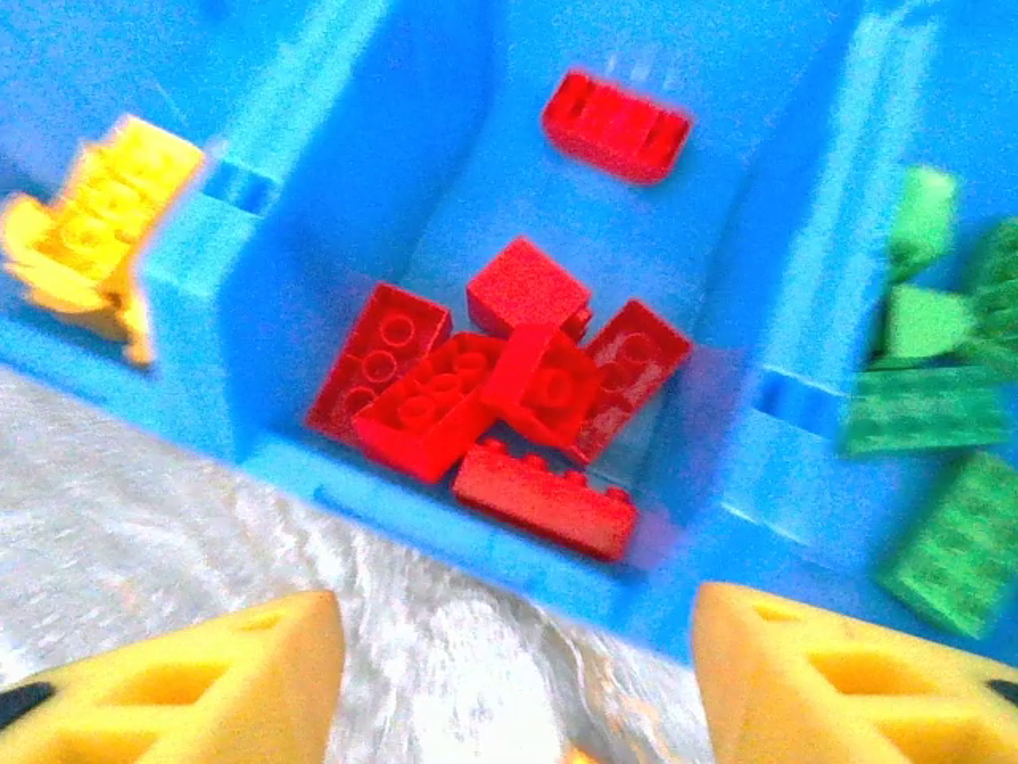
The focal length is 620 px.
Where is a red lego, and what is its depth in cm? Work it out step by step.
Pixel: (598, 123)
Edge pixels: (551, 101), (677, 155)
Size in pixels = √((677 − 551)² + (155 − 101)²) = 137 px
Real size ≈ 6.3 cm
Distance from the camera = focal length × real size ÷ size in pixels = 620 × 6.3 ÷ 137 = 28.5 cm
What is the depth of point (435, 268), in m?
0.28
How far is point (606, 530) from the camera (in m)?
0.21
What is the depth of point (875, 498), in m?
0.25
